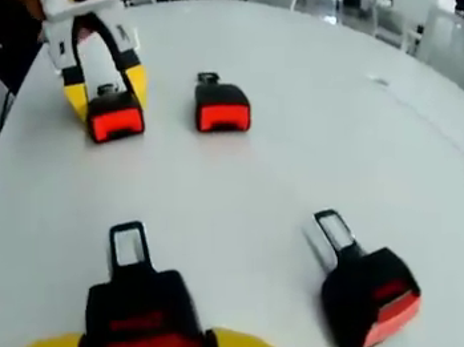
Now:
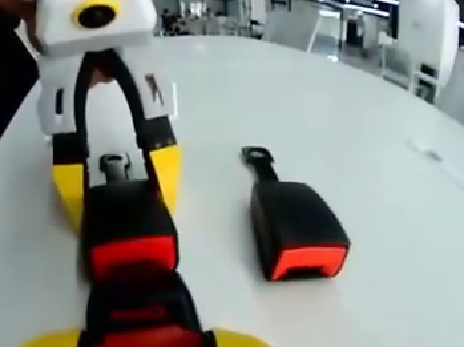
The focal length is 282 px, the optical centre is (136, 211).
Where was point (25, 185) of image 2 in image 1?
[44, 109]
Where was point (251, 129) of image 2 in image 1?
[211, 64]
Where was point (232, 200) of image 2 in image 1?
[185, 100]
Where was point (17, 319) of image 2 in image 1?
[44, 168]
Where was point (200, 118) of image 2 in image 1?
[172, 60]
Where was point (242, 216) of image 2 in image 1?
[191, 107]
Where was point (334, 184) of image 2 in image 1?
[269, 91]
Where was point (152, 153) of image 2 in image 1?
[126, 71]
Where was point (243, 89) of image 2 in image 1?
[214, 39]
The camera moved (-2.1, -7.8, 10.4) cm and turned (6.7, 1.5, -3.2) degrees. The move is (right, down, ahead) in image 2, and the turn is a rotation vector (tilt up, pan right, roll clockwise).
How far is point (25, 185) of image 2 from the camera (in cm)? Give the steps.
In image 1: (44, 109)
Lens distortion: too large to triangulate
Depth: about 25.5 cm
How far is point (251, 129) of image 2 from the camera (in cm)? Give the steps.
In image 1: (211, 64)
Lens distortion: too large to triangulate
Depth: about 31.2 cm
